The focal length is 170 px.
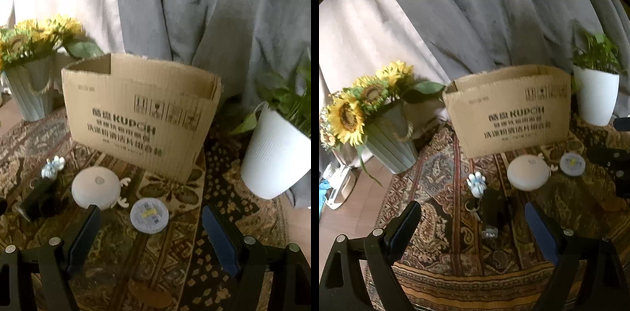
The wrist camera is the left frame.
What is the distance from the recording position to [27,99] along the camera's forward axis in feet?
0.98

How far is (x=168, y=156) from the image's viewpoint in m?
0.24

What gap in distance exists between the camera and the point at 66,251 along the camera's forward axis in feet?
0.20

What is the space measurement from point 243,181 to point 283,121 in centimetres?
15.1

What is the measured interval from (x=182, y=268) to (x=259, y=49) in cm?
45.3

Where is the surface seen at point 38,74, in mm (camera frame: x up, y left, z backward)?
(182, 256, -272)

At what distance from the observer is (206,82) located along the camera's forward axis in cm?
28.3

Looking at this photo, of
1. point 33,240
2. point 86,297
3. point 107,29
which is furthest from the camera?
point 107,29

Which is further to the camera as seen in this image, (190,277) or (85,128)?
(85,128)

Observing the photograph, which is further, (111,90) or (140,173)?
(140,173)

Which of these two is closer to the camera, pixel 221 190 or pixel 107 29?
pixel 221 190

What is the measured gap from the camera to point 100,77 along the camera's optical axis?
0.634 feet

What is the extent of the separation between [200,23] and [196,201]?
13.46 inches

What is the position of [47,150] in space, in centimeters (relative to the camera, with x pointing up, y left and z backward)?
(1.2, 21.3, -28.4)

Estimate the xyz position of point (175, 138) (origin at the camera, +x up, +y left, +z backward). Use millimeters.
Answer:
(22, -25, -216)

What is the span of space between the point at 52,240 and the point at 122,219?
0.513 feet

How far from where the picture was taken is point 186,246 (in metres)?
0.20

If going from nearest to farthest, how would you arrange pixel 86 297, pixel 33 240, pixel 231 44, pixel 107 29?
pixel 86 297, pixel 33 240, pixel 231 44, pixel 107 29

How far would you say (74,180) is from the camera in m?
0.22

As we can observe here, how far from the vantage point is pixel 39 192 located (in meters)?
0.19

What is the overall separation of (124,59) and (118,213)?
0.962ft

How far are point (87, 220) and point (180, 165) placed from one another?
0.578 feet

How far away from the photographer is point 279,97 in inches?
7.06
